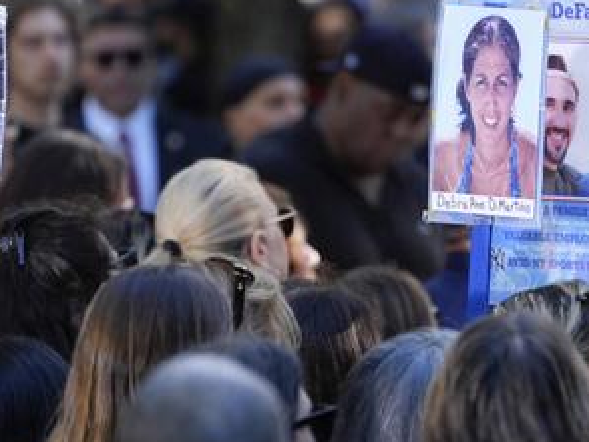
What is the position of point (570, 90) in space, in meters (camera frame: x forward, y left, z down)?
(6.45, -0.65, -0.31)

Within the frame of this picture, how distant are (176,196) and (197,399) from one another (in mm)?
3502

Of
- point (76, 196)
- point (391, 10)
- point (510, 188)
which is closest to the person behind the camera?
point (510, 188)

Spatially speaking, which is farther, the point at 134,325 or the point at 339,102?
the point at 339,102

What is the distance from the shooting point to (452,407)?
16.4ft

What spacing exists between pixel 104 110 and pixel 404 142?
6.87 ft

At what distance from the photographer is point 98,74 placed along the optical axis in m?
12.0

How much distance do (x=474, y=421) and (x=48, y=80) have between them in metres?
6.39

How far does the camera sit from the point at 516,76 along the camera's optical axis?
6276mm

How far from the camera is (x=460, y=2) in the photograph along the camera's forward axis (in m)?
6.34

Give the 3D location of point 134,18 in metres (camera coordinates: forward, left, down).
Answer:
(12.25, 0.72, -0.90)

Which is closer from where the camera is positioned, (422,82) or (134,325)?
(134,325)

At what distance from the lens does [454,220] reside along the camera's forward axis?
20.9ft

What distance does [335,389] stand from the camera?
6.84 m

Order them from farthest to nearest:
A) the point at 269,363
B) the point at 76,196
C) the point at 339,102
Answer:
the point at 339,102
the point at 76,196
the point at 269,363

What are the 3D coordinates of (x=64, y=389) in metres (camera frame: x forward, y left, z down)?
(6.06, 0.51, 0.37)

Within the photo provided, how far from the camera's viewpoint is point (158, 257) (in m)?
7.28

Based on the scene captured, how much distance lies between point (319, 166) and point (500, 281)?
379 centimetres

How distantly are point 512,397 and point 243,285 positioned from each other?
6.52ft

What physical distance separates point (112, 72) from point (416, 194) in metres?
2.00

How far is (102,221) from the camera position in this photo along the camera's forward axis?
8012mm

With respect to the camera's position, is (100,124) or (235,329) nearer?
(235,329)

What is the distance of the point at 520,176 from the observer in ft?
20.6
